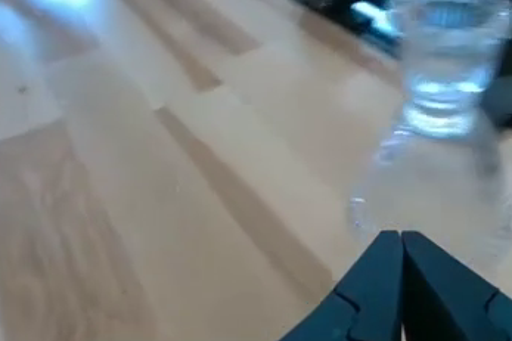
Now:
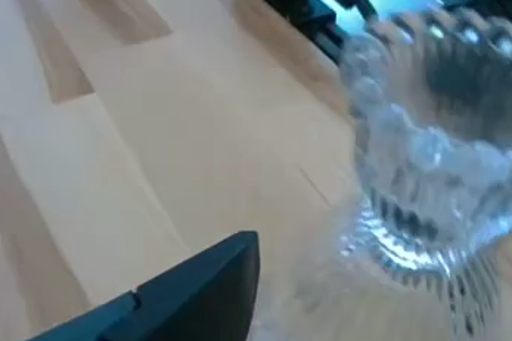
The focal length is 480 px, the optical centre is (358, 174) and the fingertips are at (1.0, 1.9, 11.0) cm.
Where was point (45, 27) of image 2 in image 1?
[181, 52]
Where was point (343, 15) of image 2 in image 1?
[379, 18]
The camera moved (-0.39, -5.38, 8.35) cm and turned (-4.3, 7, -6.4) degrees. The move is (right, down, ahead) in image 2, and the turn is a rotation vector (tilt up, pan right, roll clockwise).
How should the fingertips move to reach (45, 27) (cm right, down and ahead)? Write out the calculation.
Match in image 1: (181, 52)
Lens distortion: small
With the camera's turn undone = (181, 52) rotated by (4.3, -7, 6.4) degrees = (124, -19)
Disparity in x = 124 − 45 = 79 px
Pixels from centre = 124 − 358 = -234 px
Depth = (focal length × move right − pixels from centre × move ahead) / disparity = (480 × (-0.39) − (-234) × 8.35) / 79 = (-187.2 − (-1953.9)) / 79 = 1766.7 / 79 = 22.4 cm
Right of the camera ≈ -14.9 cm
Down from the camera ≈ -6.9 cm
Offset = (right, down, depth) − fingertips = (-14.9, -6.9, 22.4) − (1.0, 1.9, 11.0) = (-15.9, -8.8, 11.4) cm
Between the fingers? no
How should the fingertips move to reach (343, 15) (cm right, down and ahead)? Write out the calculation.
Match in image 1: (379, 18)
Lens distortion: small
With the camera's turn undone = (379, 18) rotated by (4.3, -7, 6.4) degrees = (340, -23)
Disparity in y = -23 − 15 = -38 px
Pixels from centre = -23 − 174 = -197 px
Depth = (focal length × move down − pixels from centre × move ahead) / disparity = (480 × (-5.38) − (-197) × 8.35) / (-38) = (-2582.4 − (-1644.95)) / (-38) = -937.45 / (-38) = 24.7 cm
Right of the camera = (x − centre x) × depth / focal length = (343 − 358) × 24.7 / 480 = -0.8 cm
Down from the camera = (y − centre y) × depth / focal length = (15 − 174) × 24.7 / 480 = -8.2 cm
Offset = (right, down, depth) − fingertips = (-0.8, -8.2, 24.7) − (1.0, 1.9, 11.0) = (-1.8, -10.1, 13.7) cm
Between the fingers? no
